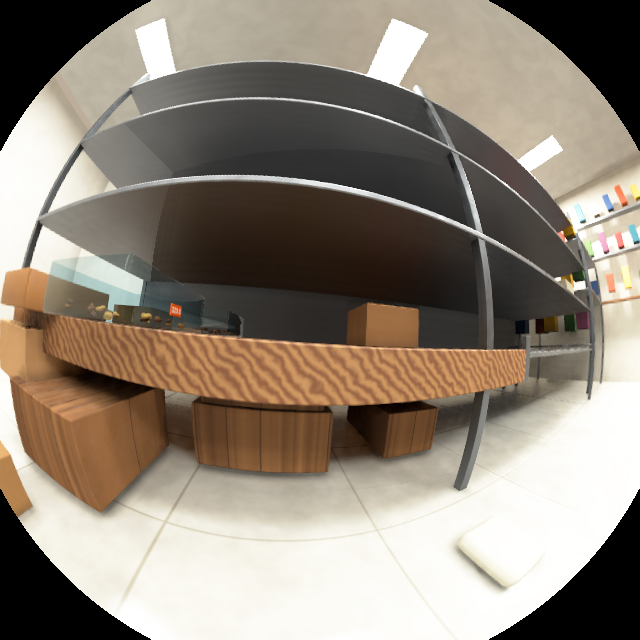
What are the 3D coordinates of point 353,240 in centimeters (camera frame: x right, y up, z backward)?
(13.4, 31.7, -82.4)

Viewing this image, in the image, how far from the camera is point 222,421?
2.284 feet

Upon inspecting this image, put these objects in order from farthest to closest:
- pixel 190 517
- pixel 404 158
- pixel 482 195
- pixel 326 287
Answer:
pixel 326 287
pixel 482 195
pixel 404 158
pixel 190 517

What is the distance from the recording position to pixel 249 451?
701mm

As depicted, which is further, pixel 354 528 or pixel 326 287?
pixel 326 287

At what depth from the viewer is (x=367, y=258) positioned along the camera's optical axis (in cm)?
99.4

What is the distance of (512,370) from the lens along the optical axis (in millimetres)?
601

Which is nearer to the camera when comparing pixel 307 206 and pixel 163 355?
pixel 163 355

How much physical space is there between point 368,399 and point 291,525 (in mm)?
468

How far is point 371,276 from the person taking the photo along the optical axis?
1.259m

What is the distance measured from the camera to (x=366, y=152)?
2.707ft

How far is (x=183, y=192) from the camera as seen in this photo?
49.2 cm

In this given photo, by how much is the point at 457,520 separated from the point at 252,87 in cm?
230.6

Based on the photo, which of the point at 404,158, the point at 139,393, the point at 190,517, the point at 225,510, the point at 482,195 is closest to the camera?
the point at 190,517

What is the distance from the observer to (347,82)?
2.424 ft

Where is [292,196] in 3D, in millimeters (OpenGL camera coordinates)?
(-80, 359, -561)

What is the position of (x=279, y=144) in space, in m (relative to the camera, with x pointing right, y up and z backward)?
(-0.195, 0.845, -0.798)

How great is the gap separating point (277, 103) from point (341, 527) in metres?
1.511

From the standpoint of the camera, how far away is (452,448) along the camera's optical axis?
902mm

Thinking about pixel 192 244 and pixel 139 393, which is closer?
pixel 139 393

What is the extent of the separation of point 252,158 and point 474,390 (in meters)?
1.408

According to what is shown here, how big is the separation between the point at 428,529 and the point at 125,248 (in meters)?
1.790

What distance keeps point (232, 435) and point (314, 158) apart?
131.1 centimetres
